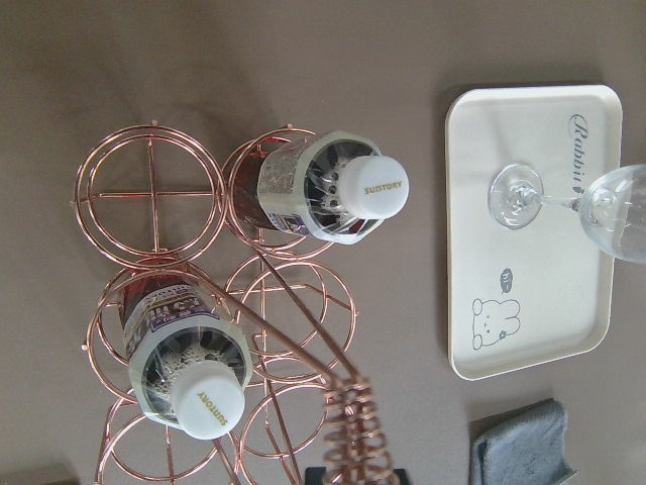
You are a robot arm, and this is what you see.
1. What is the range offset of pixel <412, 388> behind pixel <340, 91>, in centimetres? Leave out the unit.
8.3
2. Is pixel <164, 302> more remote from the camera than pixel <330, 362>? (Y/N)
N
3. Pixel <399, 37> is it farther from camera than pixel <617, 97>? (Y/N)
N
4. How far are pixel <412, 388> and pixel <330, 362> from each other, in centimetres? Leave out the unit.
10.3
5. Can you tell how far pixel <313, 29> is from the camera, in centimetres? Leave out the unit.
40.5
6. Tell me the distance between pixel <340, 91> and pixel <313, 29>. Answer in centimetres. Leave out the unit.
5.6
